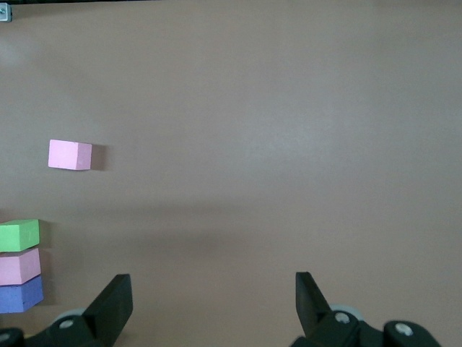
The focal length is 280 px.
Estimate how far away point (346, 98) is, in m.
0.629
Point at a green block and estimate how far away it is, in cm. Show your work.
Pixel: (19, 235)
Edges: (19, 220), (19, 251)
Size in pixels = 251 - 220 = 31 px
Physical size ~ 7.0 cm
Depth = focal length * physical size / size in pixels = 280 * 7.0 / 31 = 63.2 cm
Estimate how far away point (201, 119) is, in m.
0.644
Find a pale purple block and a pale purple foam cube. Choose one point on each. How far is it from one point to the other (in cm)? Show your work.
Pale purple block: at (19, 267), depth ~ 61.2 cm
Pale purple foam cube: at (71, 155), depth ~ 59.8 cm
Offset across the image ~ 27.4 cm
Depth offset = 61.2 - 59.8 = 1.4 cm
Distance = sqrt(offset across the image**2 + depth offset**2) = sqrt(27.4**2 + 1.4**2) = 27.4 cm
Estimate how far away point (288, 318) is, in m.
0.651
